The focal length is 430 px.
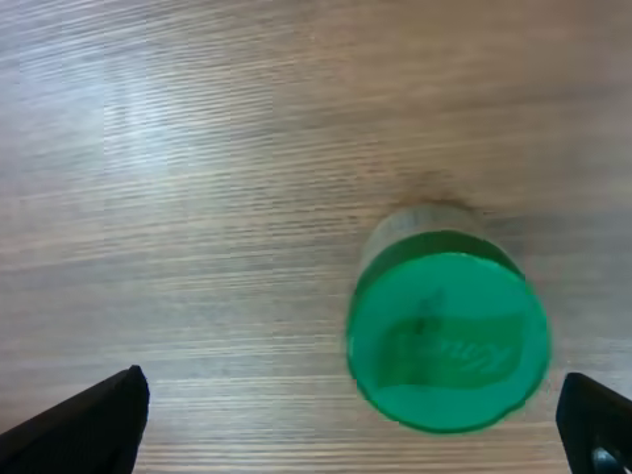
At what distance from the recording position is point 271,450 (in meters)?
0.262

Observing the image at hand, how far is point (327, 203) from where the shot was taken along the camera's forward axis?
218 millimetres

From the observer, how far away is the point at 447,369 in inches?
5.41

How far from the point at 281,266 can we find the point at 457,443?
0.142 meters

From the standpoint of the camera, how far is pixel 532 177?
195 millimetres

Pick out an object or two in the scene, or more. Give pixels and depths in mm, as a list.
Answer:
- green lid [449, 329]: 134 mm

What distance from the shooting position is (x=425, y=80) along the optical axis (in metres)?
0.194

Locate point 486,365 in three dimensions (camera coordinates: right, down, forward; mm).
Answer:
(56, 42, 135)

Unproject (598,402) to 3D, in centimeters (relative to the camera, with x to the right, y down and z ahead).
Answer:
(5.3, 3.1, 7.6)

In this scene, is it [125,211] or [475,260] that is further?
[125,211]

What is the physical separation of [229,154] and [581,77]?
0.557 ft

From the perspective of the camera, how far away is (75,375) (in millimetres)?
275

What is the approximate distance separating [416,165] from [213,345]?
5.98 inches

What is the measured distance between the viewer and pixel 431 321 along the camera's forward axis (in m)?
0.135

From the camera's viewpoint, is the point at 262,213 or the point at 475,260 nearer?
the point at 475,260

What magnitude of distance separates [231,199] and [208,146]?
1.13 inches

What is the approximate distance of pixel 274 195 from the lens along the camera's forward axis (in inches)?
8.73

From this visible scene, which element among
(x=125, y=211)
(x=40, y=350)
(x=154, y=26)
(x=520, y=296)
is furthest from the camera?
(x=40, y=350)
